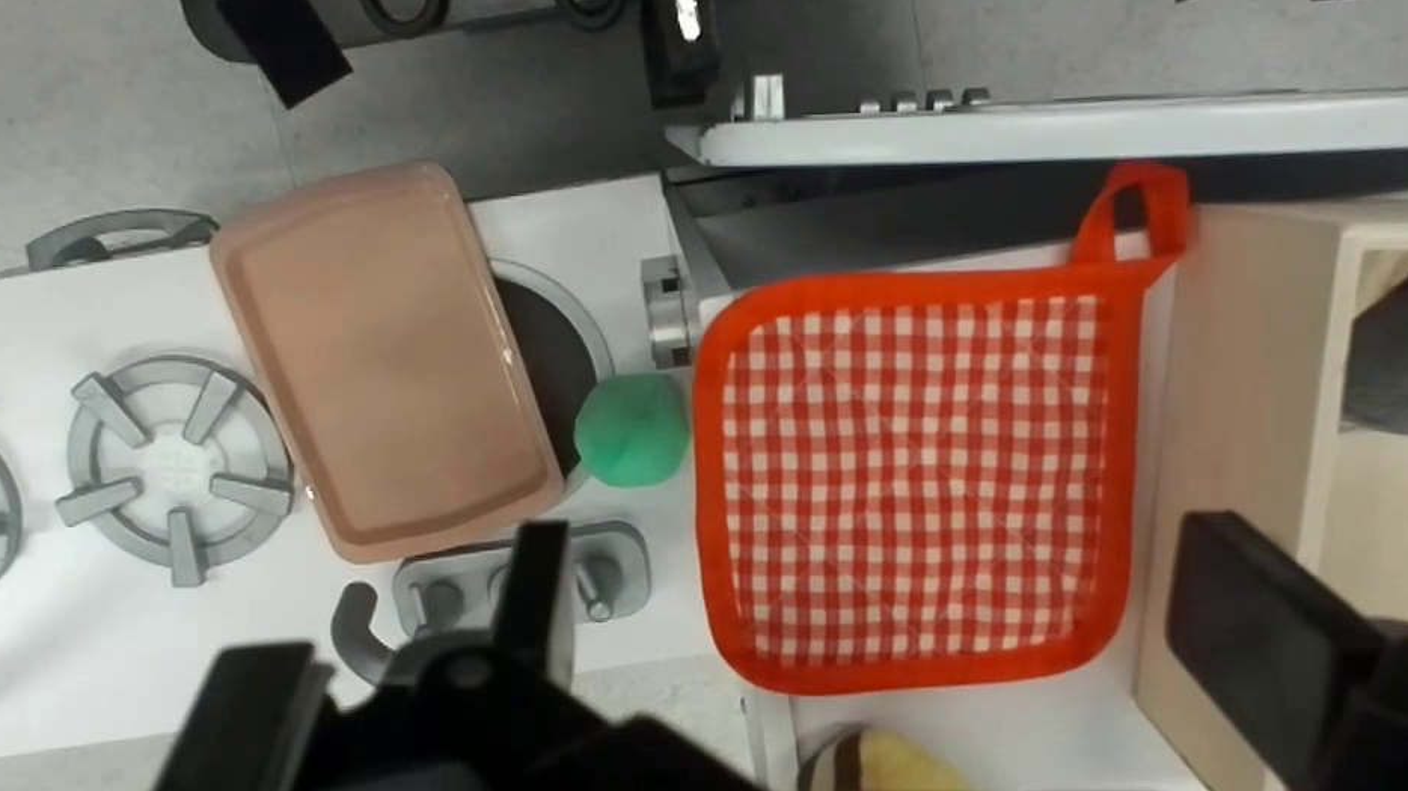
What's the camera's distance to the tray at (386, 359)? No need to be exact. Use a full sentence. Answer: The tray at (386, 359) has a depth from the camera of 65 cm.
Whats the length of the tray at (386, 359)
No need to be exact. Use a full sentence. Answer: In the real world, the longest dimension of the tray at (386, 359) is about 22 cm.
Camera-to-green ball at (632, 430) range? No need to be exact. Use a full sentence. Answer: The estimated depth of the green ball at (632, 430) from the camera is 61 cm.
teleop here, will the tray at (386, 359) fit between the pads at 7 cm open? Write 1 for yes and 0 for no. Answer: 0
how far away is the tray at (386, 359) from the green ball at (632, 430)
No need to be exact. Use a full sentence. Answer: Measured in 3D, the distance from the green ball at (632, 430) to the tray at (386, 359) is 16 cm.
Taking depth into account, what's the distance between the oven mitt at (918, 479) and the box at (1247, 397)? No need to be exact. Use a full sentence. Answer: The segment joining the oven mitt at (918, 479) and the box at (1247, 397) has a length of 8 cm.
